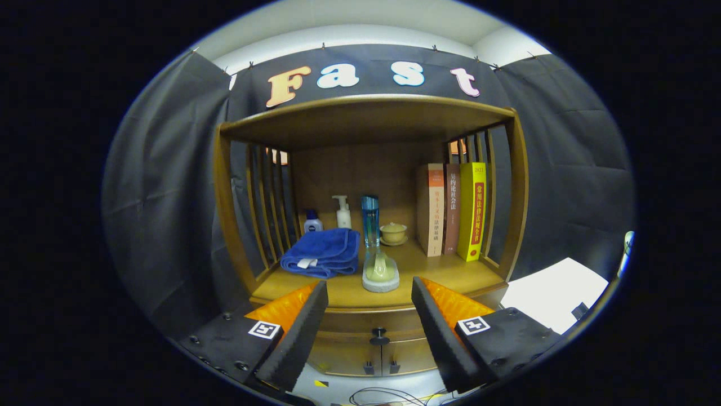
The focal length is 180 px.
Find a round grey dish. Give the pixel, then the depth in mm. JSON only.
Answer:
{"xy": [382, 286], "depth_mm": 333}

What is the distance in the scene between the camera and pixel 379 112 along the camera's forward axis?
0.295 m

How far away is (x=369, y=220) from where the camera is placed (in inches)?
22.84

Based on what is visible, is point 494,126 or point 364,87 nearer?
point 494,126

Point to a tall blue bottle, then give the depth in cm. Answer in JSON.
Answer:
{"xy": [369, 220], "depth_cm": 58.0}

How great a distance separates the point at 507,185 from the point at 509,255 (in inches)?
32.44

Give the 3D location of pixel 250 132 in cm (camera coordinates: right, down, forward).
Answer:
(-23.9, -18.7, 29.6)

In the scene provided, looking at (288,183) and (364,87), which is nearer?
(288,183)

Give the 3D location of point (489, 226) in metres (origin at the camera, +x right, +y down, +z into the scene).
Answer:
(0.297, 0.045, 0.371)

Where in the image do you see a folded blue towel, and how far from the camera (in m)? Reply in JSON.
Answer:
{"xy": [323, 252], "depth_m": 0.428}

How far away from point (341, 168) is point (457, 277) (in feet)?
1.684

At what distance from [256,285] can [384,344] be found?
0.315 m

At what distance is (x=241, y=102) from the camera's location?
0.775m

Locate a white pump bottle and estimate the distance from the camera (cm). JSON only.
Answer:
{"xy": [343, 212], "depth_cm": 60.1}

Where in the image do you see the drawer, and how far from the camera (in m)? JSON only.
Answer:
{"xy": [372, 322], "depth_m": 0.286}

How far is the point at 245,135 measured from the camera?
0.306 meters

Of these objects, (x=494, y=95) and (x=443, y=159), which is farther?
(x=494, y=95)

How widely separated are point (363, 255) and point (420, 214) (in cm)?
23.3

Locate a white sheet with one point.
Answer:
(555,294)

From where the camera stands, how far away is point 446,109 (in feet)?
0.858

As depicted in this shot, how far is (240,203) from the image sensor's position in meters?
0.894

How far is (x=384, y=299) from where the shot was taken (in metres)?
0.316

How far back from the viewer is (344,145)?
1.916 feet
